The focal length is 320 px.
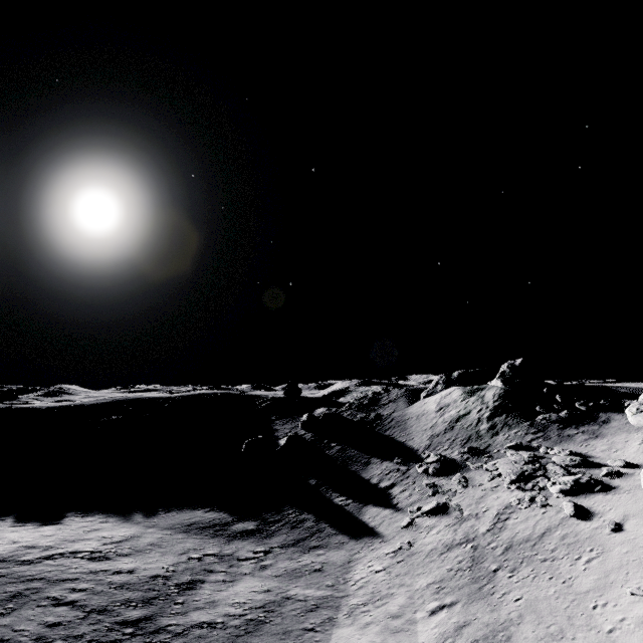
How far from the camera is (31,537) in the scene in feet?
70.0

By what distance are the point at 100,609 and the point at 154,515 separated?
11603mm

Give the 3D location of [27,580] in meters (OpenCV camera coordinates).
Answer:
(-14.98, 13.19, 16.39)

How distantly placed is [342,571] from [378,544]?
119 inches

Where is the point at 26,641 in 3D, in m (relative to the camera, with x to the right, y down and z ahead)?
(-11.54, 12.52, 12.58)

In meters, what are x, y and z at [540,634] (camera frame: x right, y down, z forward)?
(7.95, 11.38, 11.70)

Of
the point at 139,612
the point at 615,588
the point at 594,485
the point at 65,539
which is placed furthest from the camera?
the point at 65,539

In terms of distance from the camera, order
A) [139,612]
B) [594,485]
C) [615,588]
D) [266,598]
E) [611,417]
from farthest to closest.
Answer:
[611,417], [594,485], [266,598], [139,612], [615,588]

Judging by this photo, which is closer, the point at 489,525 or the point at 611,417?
the point at 489,525

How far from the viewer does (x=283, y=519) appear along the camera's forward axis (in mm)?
24516

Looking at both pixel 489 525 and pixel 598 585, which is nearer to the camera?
pixel 598 585

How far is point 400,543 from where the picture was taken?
776 inches

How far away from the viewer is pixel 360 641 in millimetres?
13211

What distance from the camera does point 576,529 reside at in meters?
16.1

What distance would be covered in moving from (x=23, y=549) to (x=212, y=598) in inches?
521

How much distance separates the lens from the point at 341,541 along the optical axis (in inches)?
838

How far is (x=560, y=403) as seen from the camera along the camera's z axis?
29.7 m

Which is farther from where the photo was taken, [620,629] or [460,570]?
[460,570]

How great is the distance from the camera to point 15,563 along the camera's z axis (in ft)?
58.8

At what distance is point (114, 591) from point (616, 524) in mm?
24559

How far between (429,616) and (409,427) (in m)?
21.6

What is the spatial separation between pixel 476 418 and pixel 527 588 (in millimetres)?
18841

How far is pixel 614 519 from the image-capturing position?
15.6 meters
